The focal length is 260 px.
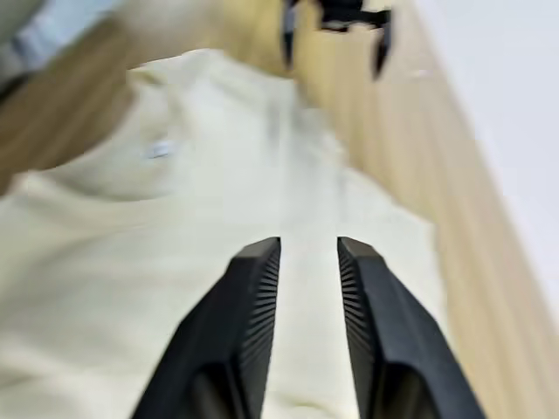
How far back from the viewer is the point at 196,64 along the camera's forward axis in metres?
0.31

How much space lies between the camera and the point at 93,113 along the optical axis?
21.9 centimetres

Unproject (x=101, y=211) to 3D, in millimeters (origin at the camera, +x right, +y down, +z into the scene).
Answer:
(-133, -9, 192)

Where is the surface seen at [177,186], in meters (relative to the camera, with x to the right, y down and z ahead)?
(-0.096, -0.034, 0.234)

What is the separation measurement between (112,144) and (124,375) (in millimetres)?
173

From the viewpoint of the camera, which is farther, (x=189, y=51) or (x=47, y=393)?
(x=189, y=51)

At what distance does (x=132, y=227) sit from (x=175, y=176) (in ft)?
0.20

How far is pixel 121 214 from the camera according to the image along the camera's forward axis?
200 millimetres

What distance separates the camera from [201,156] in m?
0.26

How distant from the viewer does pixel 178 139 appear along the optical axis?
0.26 metres

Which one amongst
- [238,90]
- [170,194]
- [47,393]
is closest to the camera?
[47,393]

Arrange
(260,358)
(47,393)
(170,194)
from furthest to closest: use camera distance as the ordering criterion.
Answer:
(170,194)
(47,393)
(260,358)

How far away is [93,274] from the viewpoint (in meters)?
0.17

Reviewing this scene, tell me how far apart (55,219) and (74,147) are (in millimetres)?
59

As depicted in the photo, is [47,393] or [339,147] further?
[339,147]

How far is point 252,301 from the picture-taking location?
0.07 metres

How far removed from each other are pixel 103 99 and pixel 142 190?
9.1cm

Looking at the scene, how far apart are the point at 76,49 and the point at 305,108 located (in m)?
0.26

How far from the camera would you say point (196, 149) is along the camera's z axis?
262mm

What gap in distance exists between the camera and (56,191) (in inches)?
7.16

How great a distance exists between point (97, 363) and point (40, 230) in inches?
3.59

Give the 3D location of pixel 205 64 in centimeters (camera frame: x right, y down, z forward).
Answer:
(-9.5, -19.0, 31.4)
